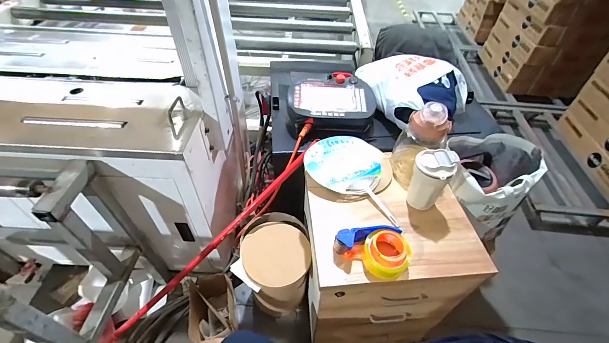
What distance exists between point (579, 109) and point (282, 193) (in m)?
1.768

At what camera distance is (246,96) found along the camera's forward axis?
7.015ft

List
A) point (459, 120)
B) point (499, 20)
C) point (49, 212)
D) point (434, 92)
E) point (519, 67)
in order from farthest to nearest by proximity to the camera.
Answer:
point (499, 20) > point (519, 67) > point (459, 120) > point (434, 92) > point (49, 212)

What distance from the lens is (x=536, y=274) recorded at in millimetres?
1388

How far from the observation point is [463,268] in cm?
66.4

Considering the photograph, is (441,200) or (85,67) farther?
(85,67)

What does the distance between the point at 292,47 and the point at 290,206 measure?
0.640 meters

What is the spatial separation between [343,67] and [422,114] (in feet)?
1.976

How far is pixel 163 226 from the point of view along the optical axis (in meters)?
0.929

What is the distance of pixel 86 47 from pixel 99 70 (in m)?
0.167

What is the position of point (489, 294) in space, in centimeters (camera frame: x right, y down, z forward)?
(78.0, 51.7, 123.6)

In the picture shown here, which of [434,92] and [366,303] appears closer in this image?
[366,303]

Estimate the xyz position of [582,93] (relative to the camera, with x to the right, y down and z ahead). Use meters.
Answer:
(1.579, -0.443, 1.668)

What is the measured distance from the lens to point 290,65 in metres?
1.275

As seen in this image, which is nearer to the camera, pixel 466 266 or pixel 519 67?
pixel 466 266

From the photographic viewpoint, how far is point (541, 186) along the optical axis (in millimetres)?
1579

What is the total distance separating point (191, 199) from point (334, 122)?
1.559ft

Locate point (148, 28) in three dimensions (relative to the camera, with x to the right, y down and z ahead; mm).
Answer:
(-1095, -1002, 2068)

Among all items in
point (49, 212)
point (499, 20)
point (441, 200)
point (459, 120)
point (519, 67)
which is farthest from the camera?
point (499, 20)

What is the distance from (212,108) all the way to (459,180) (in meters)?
0.690

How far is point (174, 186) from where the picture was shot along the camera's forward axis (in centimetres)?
79.0

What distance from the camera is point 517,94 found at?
2.074m

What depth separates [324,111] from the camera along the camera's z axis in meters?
0.916
